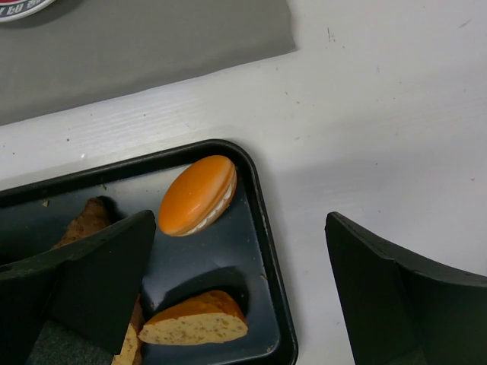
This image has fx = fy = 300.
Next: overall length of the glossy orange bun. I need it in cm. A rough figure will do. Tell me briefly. Along its longest axis, the glossy orange bun measures 8 cm.
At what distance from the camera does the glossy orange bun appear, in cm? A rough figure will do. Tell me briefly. Along the camera's viewing axis, the glossy orange bun is 24 cm out.
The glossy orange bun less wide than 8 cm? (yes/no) yes
